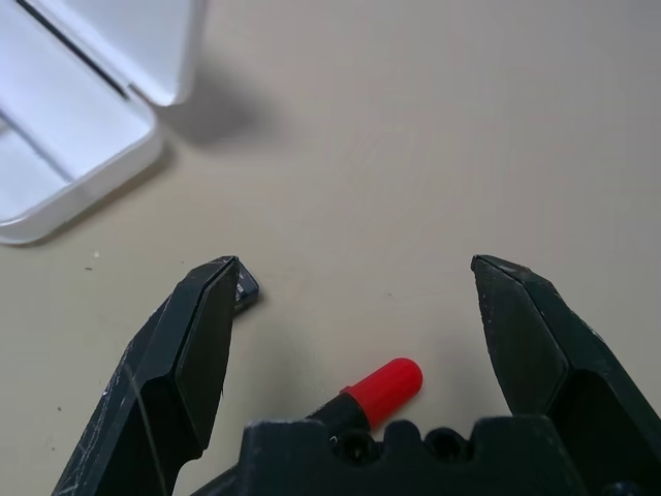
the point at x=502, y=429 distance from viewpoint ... 6.1 centimeters
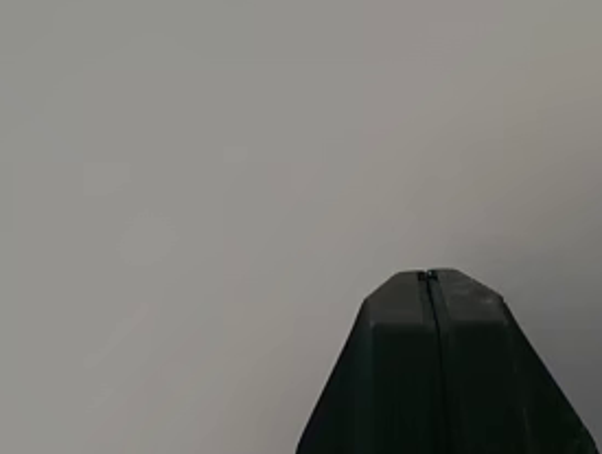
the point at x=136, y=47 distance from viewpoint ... 24.0 centimeters
